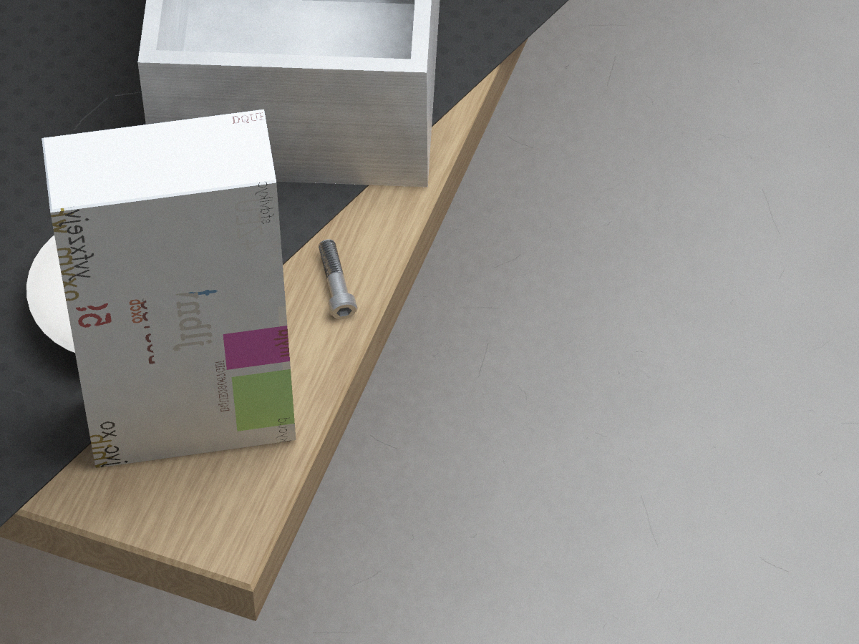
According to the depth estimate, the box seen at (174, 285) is 1.2 metres from the camera.
